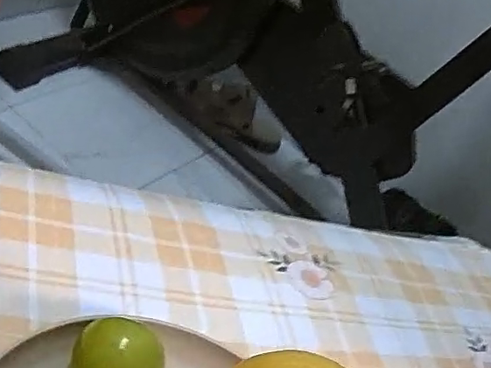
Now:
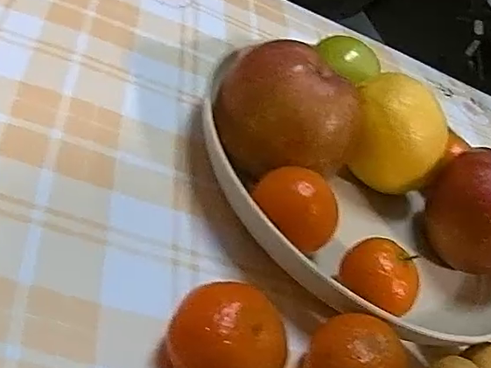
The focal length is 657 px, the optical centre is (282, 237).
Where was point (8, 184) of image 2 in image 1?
out of view
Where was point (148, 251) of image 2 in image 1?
out of view
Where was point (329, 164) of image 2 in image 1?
out of view
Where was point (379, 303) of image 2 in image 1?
out of view
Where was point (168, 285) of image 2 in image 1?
out of view
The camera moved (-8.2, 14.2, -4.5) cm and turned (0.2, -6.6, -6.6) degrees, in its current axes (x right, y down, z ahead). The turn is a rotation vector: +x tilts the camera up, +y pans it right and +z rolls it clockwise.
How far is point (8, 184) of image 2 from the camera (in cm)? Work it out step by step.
Same point in image 1: out of view, so can't triangulate
Depth ≈ 22.8 cm
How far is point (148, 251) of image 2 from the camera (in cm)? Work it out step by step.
Same point in image 1: out of view, so can't triangulate
Depth ≈ 24.4 cm
